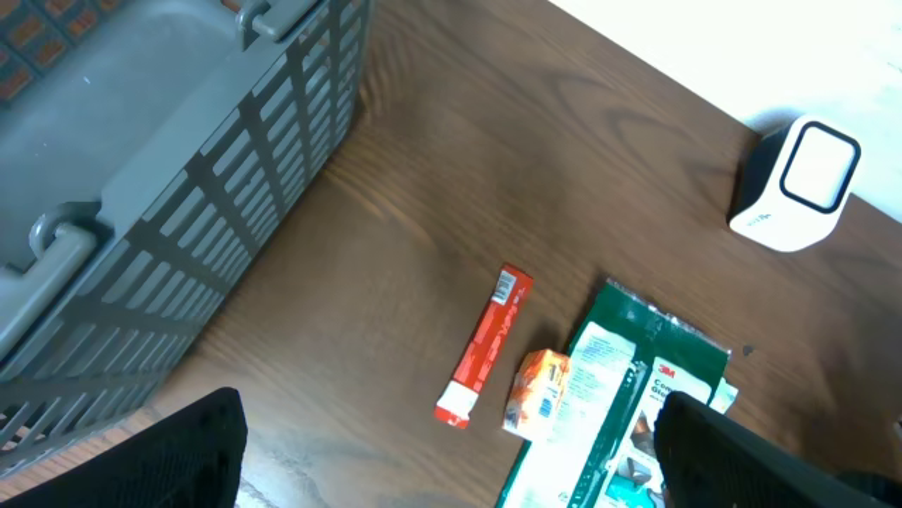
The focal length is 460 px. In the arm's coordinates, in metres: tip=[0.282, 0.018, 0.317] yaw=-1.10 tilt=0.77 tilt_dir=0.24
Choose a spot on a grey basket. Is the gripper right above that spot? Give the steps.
Grey basket: at (169, 168)
Going straight down, the gripper lands at: (372, 395)
Error right in the picture ≈ -0.102 m
Error up in the picture ≈ 0.093 m
Picture right, in the arm's axes = (cos(yaw), sin(yaw)) = (cos(-1.10), sin(-1.10)) = (0.454, -0.891)
Picture up, in the arm's axes = (-sin(yaw), cos(yaw)) = (0.891, 0.454)
Move = error right × picture right + error up × picture up = -0.102 × (0.454, -0.891) + 0.093 × (0.891, 0.454) = (0.037, 0.133) m
Target = tip + move = (0.282, 0.018) + (0.037, 0.133) = (0.319, 0.151) m
Distance to move = √(0.037² + 0.133²) = 0.138 m
Lined up (within 0.02 m)? 0.138 ≥ 0.02, so no
